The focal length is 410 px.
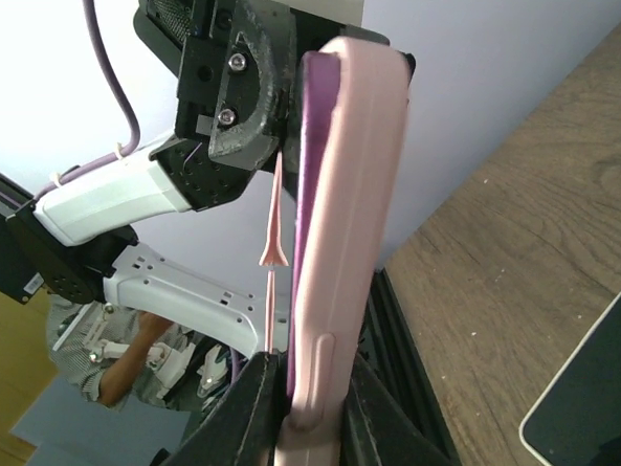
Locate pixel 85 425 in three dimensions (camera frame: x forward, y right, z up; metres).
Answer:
(3.078, -1.728, -1.478)

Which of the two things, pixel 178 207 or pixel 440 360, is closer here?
pixel 178 207

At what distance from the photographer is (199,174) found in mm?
297

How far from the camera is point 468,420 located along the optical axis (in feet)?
1.211

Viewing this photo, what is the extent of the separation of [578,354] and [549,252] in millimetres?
131

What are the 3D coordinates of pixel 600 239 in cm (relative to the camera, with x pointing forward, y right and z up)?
(37.3, 26.3, -0.6)

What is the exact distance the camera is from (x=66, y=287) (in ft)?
1.406

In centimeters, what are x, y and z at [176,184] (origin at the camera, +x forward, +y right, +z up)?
(31.4, -10.4, 3.7)

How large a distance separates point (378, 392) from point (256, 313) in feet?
1.271

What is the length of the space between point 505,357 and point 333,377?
368 millimetres

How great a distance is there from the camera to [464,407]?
0.382 m

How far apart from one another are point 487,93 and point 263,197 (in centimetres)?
41.1

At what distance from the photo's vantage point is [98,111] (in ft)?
2.124

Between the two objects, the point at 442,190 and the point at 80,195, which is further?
the point at 442,190

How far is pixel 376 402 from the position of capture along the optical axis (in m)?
0.067

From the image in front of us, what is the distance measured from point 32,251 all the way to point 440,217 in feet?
1.778

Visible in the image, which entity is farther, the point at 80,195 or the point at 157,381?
the point at 157,381

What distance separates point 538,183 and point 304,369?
0.515 m

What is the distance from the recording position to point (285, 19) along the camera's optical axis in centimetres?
13.6

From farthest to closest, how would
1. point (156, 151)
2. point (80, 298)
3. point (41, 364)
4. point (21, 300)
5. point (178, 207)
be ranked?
1. point (41, 364)
2. point (21, 300)
3. point (80, 298)
4. point (178, 207)
5. point (156, 151)

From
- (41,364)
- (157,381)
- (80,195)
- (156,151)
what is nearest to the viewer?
(156,151)

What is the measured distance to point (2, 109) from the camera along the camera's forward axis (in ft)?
2.124

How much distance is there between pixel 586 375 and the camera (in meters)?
0.296
